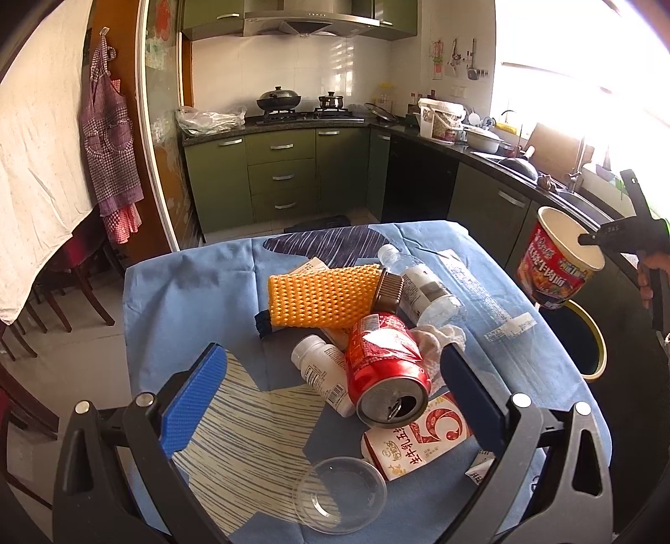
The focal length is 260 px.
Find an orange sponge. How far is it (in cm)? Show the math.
Position in the image: (322, 295)
Opposite edges: (268, 303), (401, 294)
Size in pixels = √((401 − 268)² + (303 − 294)²) = 133 px
Actual size ≈ 14.1 cm
Depth = focal length × actual size / size in pixels = 260 × 14.1 / 133 = 27.6 cm
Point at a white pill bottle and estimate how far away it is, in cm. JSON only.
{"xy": [324, 372], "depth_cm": 22.4}
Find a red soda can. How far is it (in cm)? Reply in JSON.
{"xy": [383, 372], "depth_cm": 16.9}
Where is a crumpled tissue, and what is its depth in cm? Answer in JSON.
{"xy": [439, 339], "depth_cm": 24.5}
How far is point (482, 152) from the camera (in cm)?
105.5
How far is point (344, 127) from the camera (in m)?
1.582
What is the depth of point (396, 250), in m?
0.391
